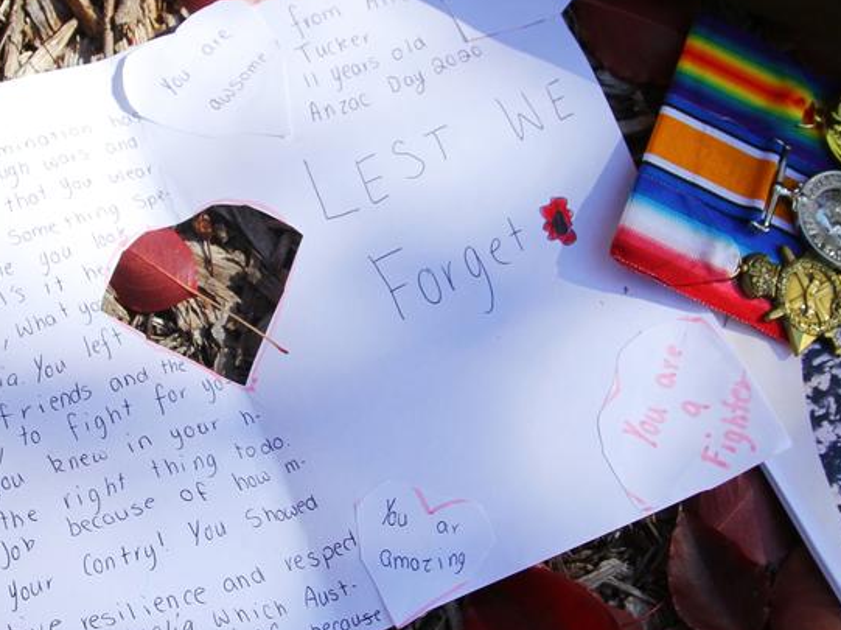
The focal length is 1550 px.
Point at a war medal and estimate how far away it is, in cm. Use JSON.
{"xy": [801, 297], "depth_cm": 52.9}
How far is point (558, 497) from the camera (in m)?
0.51
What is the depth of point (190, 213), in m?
0.53
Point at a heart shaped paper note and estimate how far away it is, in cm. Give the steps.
Location: (680, 414)
Edges: (659, 507), (700, 318)
Size in pixels = sqrt((700 - 659)^2 + (507 - 318)^2) = 193 px
Physical size: about 6.5 cm
Distance from the camera = focal length * physical size / size in pixels = 1550 * 6.5 / 193 = 52.2 cm
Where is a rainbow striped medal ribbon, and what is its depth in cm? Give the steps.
Location: (726, 173)
Edges: (704, 304), (753, 33)
Size in pixels = sqrt((753 - 704)^2 + (304 - 33)^2) = 275 px
Physical size: about 9.5 cm
Distance from the camera = focal length * physical size / size in pixels = 1550 * 9.5 / 275 = 53.5 cm
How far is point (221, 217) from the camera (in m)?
0.53
